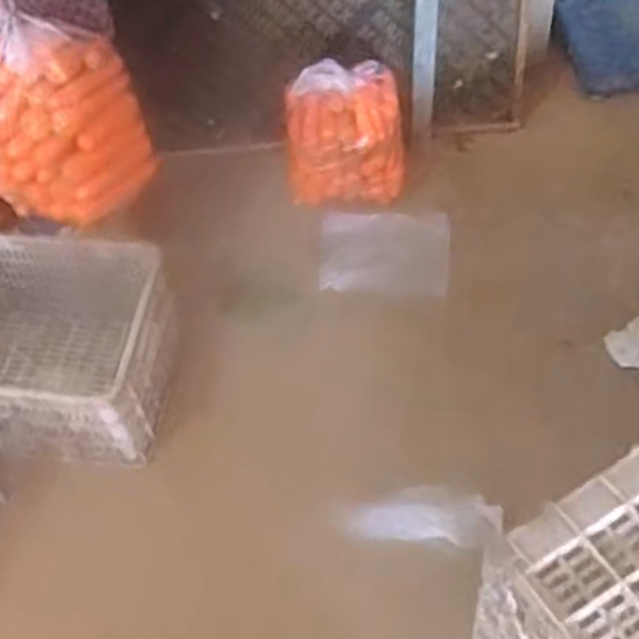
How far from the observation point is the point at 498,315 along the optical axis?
1.894 meters

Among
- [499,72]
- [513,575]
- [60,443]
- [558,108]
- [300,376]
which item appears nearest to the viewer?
[513,575]

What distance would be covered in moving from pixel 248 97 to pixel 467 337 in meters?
0.818

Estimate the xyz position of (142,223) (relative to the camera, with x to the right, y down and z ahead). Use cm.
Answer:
(-42.5, -23.1, 202.3)

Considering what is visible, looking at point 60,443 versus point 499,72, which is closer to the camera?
point 60,443

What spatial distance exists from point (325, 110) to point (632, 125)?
93.5cm

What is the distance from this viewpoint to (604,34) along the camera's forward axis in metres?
2.292

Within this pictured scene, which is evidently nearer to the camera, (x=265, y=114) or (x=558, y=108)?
(x=265, y=114)

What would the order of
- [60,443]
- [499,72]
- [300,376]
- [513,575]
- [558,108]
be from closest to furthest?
[513,575]
[60,443]
[300,376]
[499,72]
[558,108]

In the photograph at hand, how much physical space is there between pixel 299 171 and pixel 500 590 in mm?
1132

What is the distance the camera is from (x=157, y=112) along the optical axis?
2113mm

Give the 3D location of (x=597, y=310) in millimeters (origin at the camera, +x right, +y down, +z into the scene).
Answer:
(605, -20, 1834)

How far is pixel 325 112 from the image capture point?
1.832 m

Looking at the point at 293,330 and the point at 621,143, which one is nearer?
the point at 293,330

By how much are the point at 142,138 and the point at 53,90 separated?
208mm

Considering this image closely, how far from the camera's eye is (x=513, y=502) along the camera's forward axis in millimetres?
1511

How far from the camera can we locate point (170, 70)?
2053 mm

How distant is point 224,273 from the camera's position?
200.5 centimetres

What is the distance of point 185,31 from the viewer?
2.012 m

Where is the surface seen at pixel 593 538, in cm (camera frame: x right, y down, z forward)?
(31.9, 25.5, 99.0)

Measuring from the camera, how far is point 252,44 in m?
2.048

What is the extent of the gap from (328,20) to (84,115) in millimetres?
770

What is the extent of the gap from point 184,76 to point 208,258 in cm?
46.0
